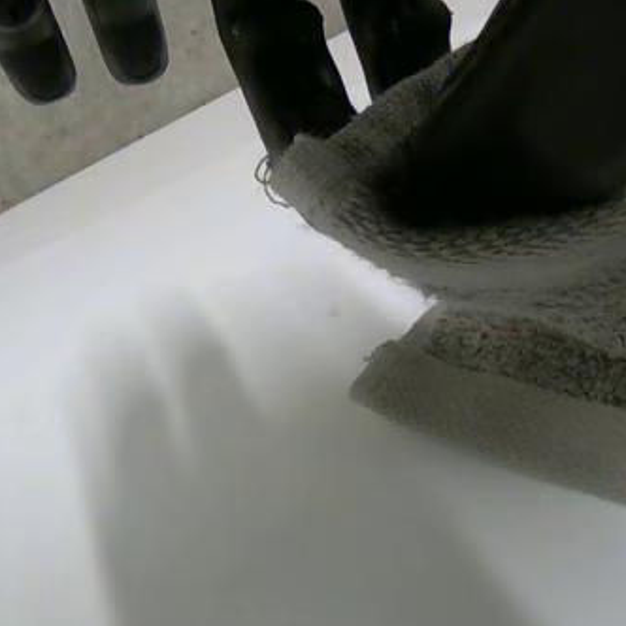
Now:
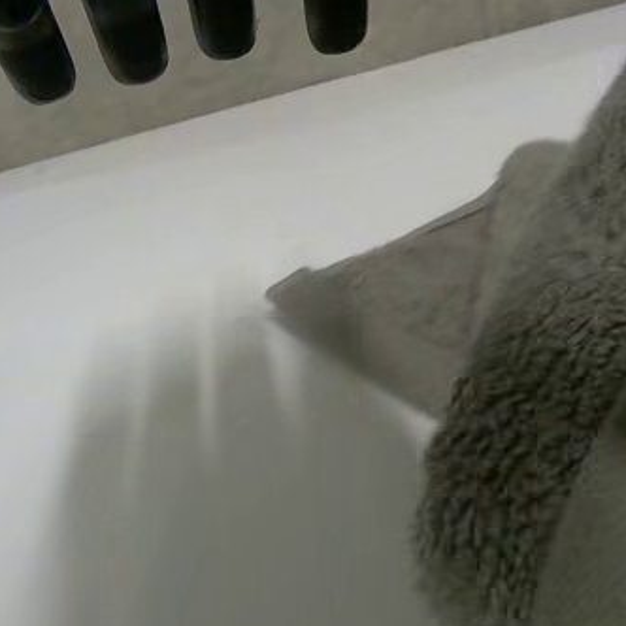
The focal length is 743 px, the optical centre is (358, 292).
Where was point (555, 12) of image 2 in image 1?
out of view
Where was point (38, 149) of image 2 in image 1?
out of view
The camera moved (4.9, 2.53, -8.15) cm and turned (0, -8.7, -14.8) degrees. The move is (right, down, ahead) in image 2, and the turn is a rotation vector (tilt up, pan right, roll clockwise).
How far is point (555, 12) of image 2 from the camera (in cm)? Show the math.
Match in image 1: out of view, so can't triangulate
Depth by eye ≈ 67.8 cm
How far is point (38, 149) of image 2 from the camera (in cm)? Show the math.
Match in image 1: out of view, so can't triangulate
Depth by eye ≈ 63.7 cm
